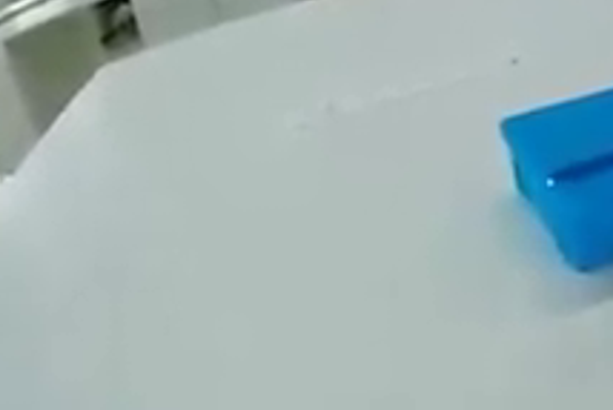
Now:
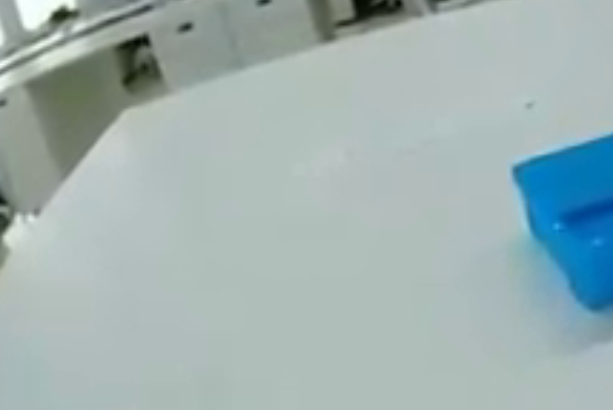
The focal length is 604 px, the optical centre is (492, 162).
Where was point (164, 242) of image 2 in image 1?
[138, 198]
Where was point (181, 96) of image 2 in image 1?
[160, 52]
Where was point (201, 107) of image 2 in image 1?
[181, 64]
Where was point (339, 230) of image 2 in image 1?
[318, 186]
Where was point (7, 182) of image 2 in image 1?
out of view
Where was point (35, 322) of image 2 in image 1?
[7, 283]
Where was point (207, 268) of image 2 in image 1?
[182, 224]
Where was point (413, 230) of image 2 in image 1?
[395, 186]
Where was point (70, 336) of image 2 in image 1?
[41, 297]
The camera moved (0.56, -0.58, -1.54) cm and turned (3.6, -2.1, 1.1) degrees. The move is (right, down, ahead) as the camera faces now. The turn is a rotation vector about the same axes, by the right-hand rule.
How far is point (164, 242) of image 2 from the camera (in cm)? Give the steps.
In image 1: (138, 198)
Lens distortion: too large to triangulate
Depth ≈ 54.2 cm
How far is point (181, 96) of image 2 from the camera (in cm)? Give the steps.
In image 1: (160, 52)
Lens distortion: too large to triangulate
Depth ≈ 103.0 cm
